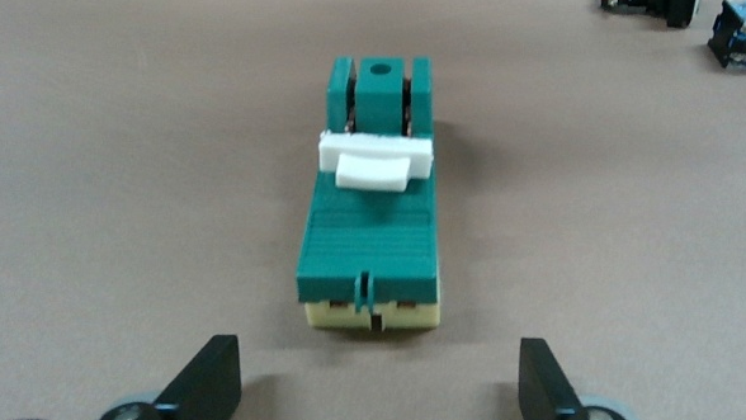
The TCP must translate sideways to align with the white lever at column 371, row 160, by 0.3 cm to the left.
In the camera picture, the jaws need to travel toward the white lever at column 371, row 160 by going up.
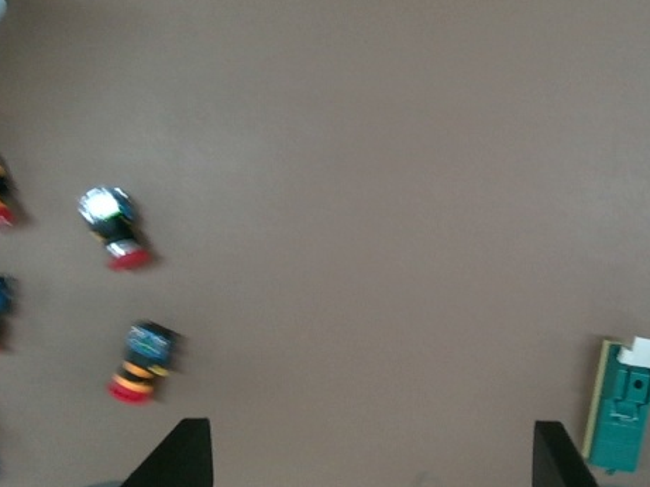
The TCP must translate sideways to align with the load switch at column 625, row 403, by 21.5 cm to the right.
